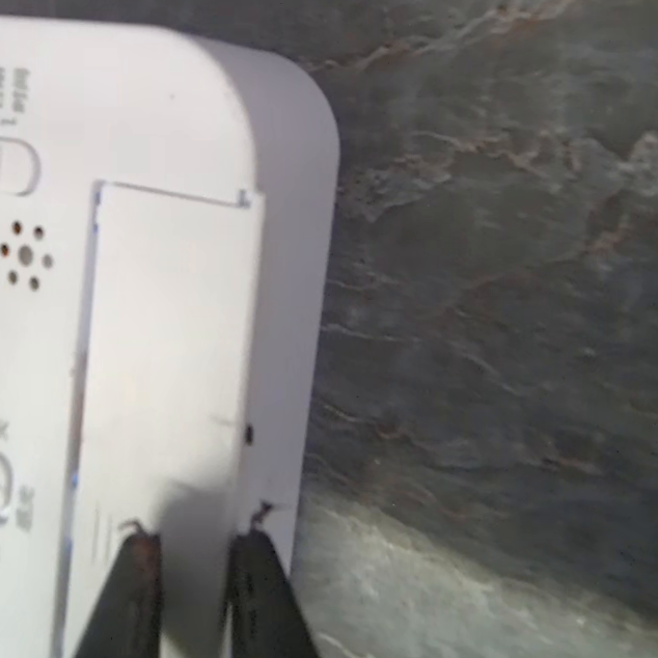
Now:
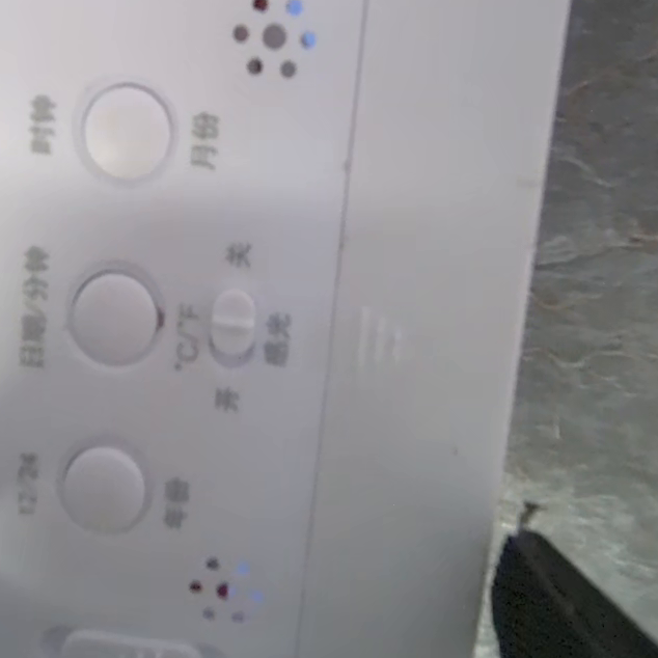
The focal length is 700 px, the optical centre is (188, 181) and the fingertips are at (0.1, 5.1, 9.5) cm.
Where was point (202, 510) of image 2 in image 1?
out of view
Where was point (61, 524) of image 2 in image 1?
out of view
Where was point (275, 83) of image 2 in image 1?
[26, 293]
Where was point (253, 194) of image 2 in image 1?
[11, 381]
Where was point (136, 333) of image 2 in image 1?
out of view
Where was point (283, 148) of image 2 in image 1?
[31, 347]
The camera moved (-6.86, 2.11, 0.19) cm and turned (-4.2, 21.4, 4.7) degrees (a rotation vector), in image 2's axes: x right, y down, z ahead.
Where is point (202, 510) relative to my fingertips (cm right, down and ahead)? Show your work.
Same point in image 1: out of view, so can't triangulate
Depth ≈ 9.6 cm
Right of the camera ≈ 0.2 cm
Down from the camera ≈ 4.2 cm
Offset = (right, down, depth) − fingertips = (0.2, 4.2, 9.6) − (0.1, 5.1, 9.5) = (0.1, -0.9, 0.1) cm
If I closed now, would that point be between the fingertips? yes
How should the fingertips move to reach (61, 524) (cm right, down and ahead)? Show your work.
Same point in image 1: out of view, so can't triangulate
Depth ≈ 9.7 cm
Right of the camera ≈ -1.8 cm
Down from the camera ≈ 4.4 cm
Offset = (right, down, depth) − fingertips = (-1.8, 4.4, 9.7) − (0.1, 5.1, 9.5) = (-1.9, -0.7, 0.2) cm
If I closed now, would that point be between the fingertips? yes
